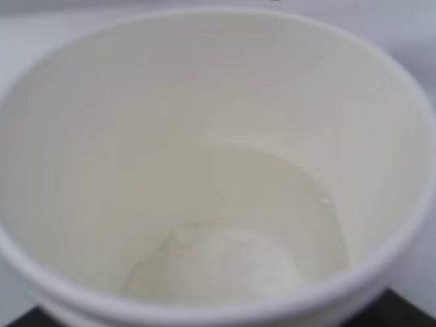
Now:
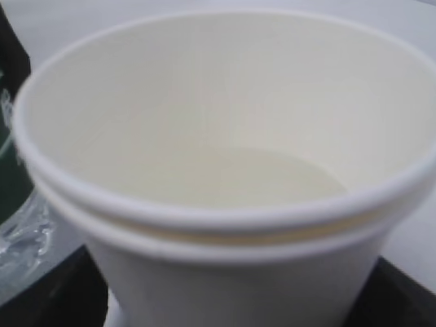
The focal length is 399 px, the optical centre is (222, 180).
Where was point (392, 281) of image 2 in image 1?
on the gripper
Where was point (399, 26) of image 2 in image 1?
out of view
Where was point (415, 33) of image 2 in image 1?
out of view
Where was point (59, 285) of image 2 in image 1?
on the gripper
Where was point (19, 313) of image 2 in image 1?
on the gripper
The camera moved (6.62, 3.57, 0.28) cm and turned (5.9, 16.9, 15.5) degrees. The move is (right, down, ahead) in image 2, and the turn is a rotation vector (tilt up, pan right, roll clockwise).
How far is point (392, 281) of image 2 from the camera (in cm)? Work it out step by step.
Match in image 1: it moves with the camera, so can't triangulate
Estimated depth ≈ 8.6 cm
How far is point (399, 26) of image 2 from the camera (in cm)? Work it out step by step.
Match in image 1: out of view, so can't triangulate
Estimated depth ≈ 34.4 cm
